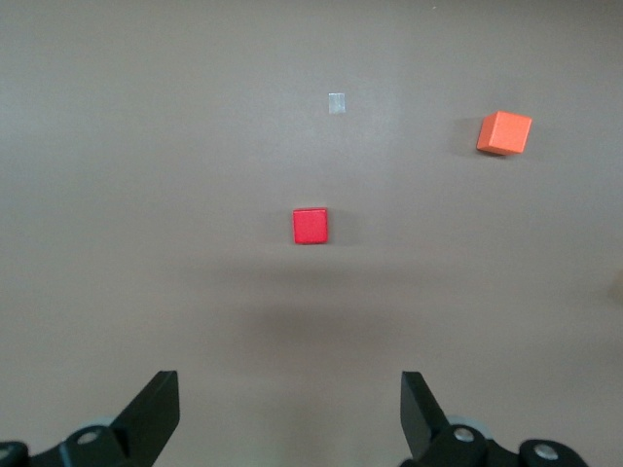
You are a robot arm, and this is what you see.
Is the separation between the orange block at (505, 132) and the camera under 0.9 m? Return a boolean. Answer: True
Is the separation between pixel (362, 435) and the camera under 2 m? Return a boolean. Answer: True
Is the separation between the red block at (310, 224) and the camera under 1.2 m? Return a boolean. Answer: True
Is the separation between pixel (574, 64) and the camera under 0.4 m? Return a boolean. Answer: False
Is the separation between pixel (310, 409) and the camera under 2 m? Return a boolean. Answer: True
